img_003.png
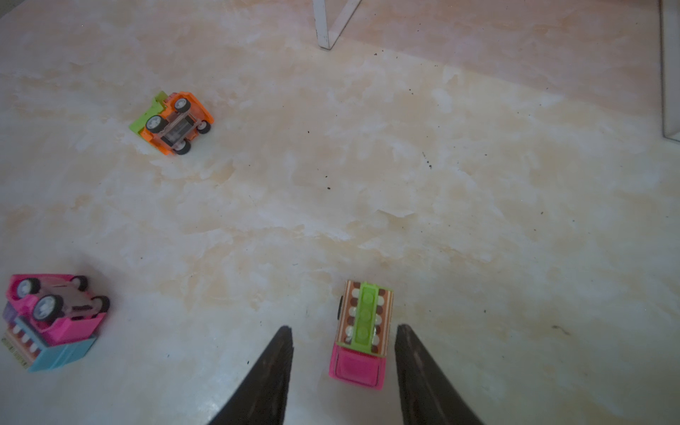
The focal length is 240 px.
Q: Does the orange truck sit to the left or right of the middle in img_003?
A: Left
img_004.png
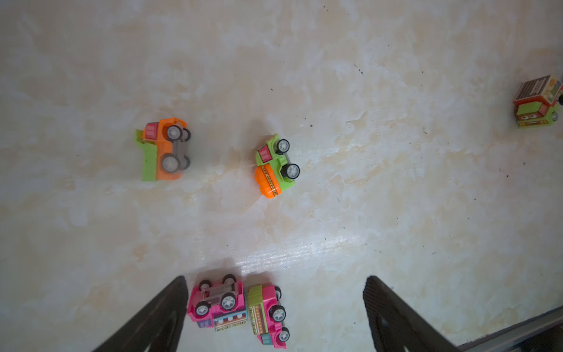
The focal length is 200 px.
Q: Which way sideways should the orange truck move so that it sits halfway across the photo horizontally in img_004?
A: Right
